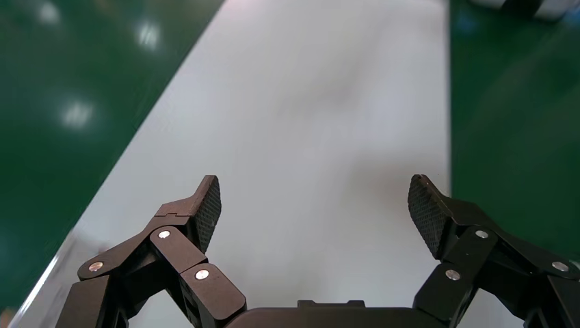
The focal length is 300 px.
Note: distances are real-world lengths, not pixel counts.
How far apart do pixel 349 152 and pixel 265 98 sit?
7.83 inches

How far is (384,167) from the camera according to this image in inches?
21.70

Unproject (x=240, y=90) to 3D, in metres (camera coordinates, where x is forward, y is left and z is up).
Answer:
(0.600, 0.101, 0.156)

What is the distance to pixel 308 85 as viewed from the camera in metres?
0.63

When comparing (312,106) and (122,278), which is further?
(312,106)

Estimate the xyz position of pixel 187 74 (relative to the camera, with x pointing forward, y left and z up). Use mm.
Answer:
(603, 209, 189)

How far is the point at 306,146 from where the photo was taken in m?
0.56

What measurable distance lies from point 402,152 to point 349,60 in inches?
9.84

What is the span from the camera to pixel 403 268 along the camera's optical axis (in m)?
0.47

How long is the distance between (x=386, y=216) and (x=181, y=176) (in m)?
0.35

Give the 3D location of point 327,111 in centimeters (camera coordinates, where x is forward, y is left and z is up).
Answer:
(60.0, -7.5, 11.4)

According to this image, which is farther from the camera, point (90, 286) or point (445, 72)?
point (445, 72)

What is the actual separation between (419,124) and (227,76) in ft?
1.32

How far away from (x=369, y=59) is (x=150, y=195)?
53.8cm

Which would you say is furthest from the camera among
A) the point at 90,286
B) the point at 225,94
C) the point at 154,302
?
the point at 225,94

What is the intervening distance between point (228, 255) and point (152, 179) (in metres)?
0.18

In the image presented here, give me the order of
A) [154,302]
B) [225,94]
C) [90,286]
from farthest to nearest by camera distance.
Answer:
1. [225,94]
2. [154,302]
3. [90,286]

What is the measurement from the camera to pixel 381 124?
59.5 centimetres

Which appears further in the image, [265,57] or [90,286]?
[265,57]

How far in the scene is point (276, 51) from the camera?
66.5cm

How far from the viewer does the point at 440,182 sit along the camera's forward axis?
0.55m

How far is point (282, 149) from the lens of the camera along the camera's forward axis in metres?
0.55

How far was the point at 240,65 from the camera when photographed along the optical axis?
63.3cm
